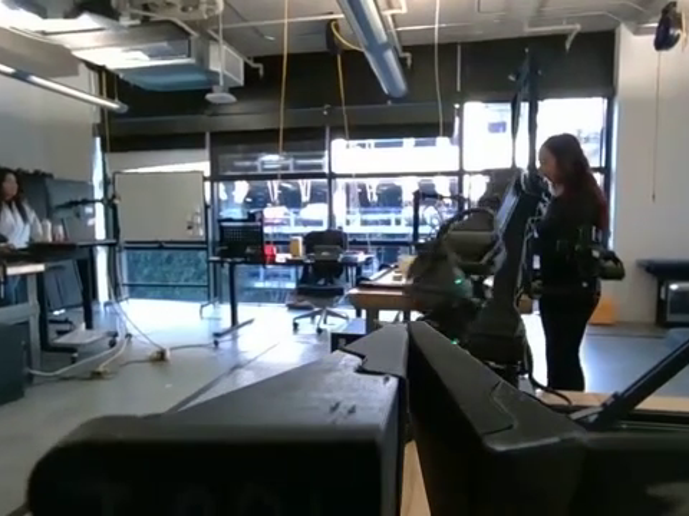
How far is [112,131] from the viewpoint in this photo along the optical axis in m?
5.200

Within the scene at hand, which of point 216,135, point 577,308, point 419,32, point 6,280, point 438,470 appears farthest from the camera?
point 216,135

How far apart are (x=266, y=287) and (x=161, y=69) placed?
237.8cm

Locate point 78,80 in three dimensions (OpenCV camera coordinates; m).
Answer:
(-2.651, -1.767, 4.700)

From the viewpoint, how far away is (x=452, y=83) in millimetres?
4613

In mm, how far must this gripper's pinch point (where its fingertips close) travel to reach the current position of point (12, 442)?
3028

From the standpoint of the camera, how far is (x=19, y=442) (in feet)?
7.927

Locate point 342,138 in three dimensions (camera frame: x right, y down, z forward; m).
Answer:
(-0.018, -1.224, 4.761)

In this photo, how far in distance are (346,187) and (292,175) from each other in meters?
0.589

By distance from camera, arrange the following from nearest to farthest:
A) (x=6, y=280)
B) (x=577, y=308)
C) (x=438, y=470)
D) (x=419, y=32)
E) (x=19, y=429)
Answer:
1. (x=438, y=470)
2. (x=577, y=308)
3. (x=19, y=429)
4. (x=6, y=280)
5. (x=419, y=32)

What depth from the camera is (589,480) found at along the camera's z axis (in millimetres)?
34

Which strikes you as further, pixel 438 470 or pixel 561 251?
pixel 561 251

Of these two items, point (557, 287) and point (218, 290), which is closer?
point (557, 287)

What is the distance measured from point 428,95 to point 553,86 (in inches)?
48.01

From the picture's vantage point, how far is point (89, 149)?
16.245 ft

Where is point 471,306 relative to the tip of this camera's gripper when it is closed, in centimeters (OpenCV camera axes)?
(13.8, 3.7, 44.1)

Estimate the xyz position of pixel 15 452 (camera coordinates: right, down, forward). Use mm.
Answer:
(-1623, 960, 2316)

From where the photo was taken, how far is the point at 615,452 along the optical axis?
0.110ft

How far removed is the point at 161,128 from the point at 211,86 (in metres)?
0.760

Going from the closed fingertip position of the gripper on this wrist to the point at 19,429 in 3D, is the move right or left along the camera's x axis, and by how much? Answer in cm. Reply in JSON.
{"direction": "left", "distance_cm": 178.9}

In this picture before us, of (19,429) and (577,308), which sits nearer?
(577,308)

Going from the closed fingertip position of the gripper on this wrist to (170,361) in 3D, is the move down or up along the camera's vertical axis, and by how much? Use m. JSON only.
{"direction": "down", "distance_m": 0.785}

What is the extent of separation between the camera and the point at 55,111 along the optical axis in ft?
15.012

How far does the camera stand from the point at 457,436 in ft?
0.216

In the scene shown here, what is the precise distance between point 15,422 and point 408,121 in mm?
3947

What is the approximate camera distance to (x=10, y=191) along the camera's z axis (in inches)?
140.81

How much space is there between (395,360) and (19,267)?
3.808 m
